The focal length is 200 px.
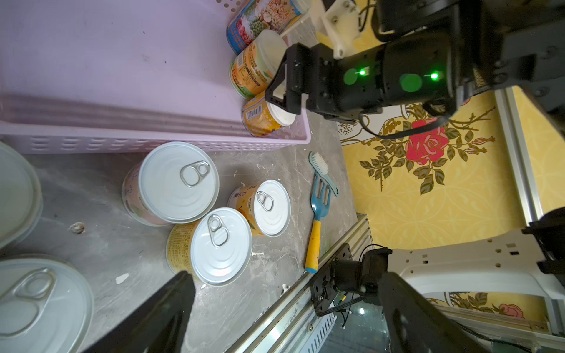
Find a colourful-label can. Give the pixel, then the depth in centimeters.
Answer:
(263,18), 30.9 centimeters

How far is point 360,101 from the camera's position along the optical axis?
0.677 feet

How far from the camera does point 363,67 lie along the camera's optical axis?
19.1 centimetres

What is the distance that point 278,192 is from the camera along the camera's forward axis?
0.981 feet

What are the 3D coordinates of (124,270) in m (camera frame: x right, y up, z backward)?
(-0.157, -0.091, -0.194)

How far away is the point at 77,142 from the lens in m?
0.147

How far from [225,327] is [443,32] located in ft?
1.203

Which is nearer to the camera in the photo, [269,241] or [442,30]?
[442,30]

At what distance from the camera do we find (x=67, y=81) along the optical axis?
0.614ft

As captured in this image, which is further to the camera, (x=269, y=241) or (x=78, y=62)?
(x=269, y=241)

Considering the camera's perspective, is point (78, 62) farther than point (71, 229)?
Yes

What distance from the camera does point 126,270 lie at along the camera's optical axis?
195mm

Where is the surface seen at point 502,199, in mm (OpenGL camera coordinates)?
(567, -69, -510)

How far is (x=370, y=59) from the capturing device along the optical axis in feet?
0.616

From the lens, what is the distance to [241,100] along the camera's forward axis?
0.357 m

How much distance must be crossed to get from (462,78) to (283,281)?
351 millimetres

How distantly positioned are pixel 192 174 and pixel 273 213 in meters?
0.125

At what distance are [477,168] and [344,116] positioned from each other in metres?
0.536
